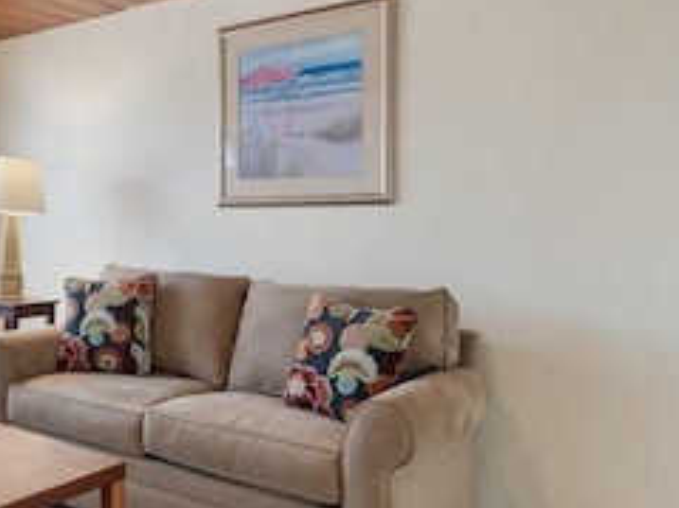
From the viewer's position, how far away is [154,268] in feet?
12.4

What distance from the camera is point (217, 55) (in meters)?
3.55

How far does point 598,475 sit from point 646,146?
1.14 m

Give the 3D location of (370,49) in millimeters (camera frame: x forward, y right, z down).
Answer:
(3222, 92, -847)

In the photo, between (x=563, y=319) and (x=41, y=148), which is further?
(x=41, y=148)

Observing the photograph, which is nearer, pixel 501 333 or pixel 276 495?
pixel 276 495

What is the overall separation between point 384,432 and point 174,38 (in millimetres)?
2323

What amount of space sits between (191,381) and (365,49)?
1556mm

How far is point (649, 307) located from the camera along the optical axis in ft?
9.53

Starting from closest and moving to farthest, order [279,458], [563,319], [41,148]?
[279,458] → [563,319] → [41,148]

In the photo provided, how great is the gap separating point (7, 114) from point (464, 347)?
2.98 m

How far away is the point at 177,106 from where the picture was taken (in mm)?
3682

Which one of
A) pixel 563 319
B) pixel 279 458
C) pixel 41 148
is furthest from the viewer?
pixel 41 148

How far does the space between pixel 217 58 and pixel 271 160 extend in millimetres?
594

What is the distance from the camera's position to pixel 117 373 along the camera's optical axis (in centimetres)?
309

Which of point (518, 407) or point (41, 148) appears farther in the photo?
point (41, 148)

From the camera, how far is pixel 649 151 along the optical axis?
114 inches

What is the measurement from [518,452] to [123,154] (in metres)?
2.29

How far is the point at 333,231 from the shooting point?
3367 mm

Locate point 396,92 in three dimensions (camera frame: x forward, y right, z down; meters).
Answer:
(3.20, 0.19, -0.66)

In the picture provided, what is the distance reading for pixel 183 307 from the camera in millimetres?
3270

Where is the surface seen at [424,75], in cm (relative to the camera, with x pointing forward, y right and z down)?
(317, 29, -71)

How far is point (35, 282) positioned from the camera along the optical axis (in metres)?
4.19
